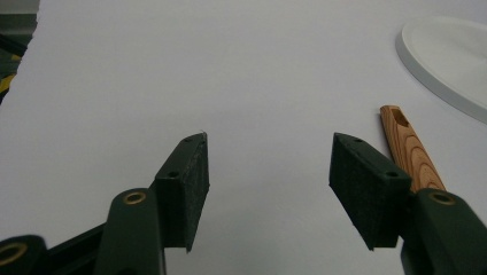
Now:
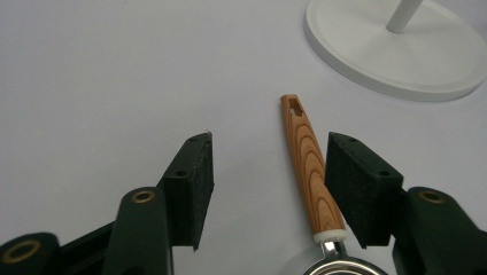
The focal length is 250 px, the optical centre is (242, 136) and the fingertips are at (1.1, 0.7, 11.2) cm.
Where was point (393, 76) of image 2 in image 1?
out of view
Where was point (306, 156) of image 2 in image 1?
[419, 168]
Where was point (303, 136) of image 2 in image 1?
[414, 147]
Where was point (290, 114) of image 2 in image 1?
[394, 123]
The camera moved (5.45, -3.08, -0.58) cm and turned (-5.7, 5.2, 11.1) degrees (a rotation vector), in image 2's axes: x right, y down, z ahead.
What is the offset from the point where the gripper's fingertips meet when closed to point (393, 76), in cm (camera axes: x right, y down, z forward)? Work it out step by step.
In image 1: out of view, so can't triangulate
Depth by eye ≈ 24.2 cm
Right of the camera ≈ 14.8 cm
Down from the camera ≈ -6.0 cm
Offset = (right, down, depth) - fingertips = (14.8, -6.0, 24.2) - (1.1, 0.7, 11.2) = (13.7, -6.7, 13.0) cm
Is that point where the fingertips would close? no
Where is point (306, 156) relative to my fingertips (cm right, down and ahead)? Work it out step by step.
In image 1: (419, 168)
Lens distortion: small
Without the rotation = (419, 168) rotated by (5.7, -5.2, -11.1) degrees = (387, 112)
Parallax in x = 387 - 306 = 81 px
Pixels from centre = 387 - 242 = 145 px
Depth = (focal length × move right - pixels from centre × move ahead) / parallax = (250 × 5.45 - 145 × (-0.58)) / 81 = (1362.5 - (-84.1)) / 81 = 1446.6 / 81 = 17.9 cm
Right of the camera = (x - centre x) × depth / focal length = (306 - 242) × 17.9 / 250 = 4.6 cm
Down from the camera = (y - centre y) × depth / focal length = (156 - 136) × 17.9 / 250 = 1.4 cm
Offset = (right, down, depth) - fingertips = (4.6, 1.4, 17.9) - (1.1, 0.7, 11.2) = (3.5, 0.7, 6.7) cm
Is that point where the fingertips would close? no
